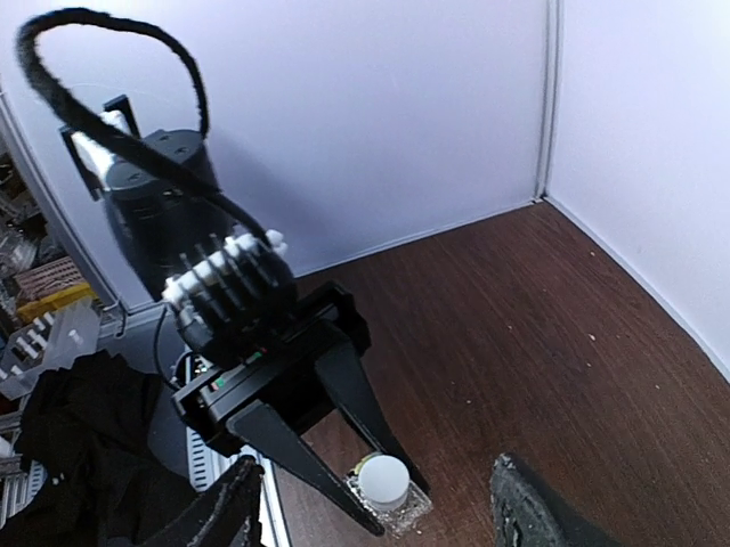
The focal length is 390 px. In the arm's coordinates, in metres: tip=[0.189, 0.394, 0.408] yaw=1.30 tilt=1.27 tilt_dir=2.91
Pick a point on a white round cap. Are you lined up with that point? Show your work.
White round cap: pixel (383, 475)
Spot straight below the gripper: (393, 517)
Gap right in the picture ~ -0.002 m
Gap up in the picture ~ 0.014 m
Picture right, in the arm's axes = (cos(yaw), sin(yaw)) = (cos(1.30), sin(1.30)) = (0.267, 0.964)
Picture up, in the arm's axes = (-sin(yaw), cos(yaw)) = (-0.964, 0.267)
Move = gap right * picture right + gap up * picture up = -0.002 * (0.267, 0.964) + 0.014 * (-0.964, 0.267) = (-0.014, 0.002) m
Target = tip + move = (0.189, 0.394) + (-0.014, 0.002) = (0.175, 0.396) m
Distance to move = sqrt((-0.014)**2 + 0.002**2) = 0.014 m
Lined up (within 0.02 m)? 0.014 < 0.02, so yes
